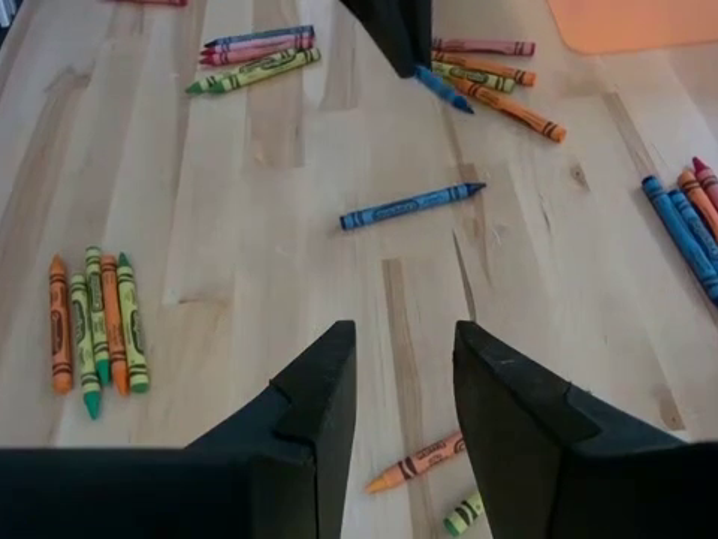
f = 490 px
Turn the image upside down: which of the red crayon at pixel (708, 180) or the orange wax crayon at pixel (57, 271) would now appear higher? -> the orange wax crayon
To reach the blue crayon at pixel (694, 256) starting at the orange wax crayon at pixel (57, 271), which would be the wrong way to move in the image, right or left? -> left
If a person looks straight into the lens, is the blue crayon at pixel (694, 256) on their right side relative to the orange wax crayon at pixel (57, 271)? -> no
After mirroring the image top-to-bottom, on which side of the gripper, left or right, would the red crayon at pixel (708, 180) sit? -> right
Judging by the camera image, is 'the gripper is not to the left of the red crayon at pixel (708, 180)' true or false? -> false
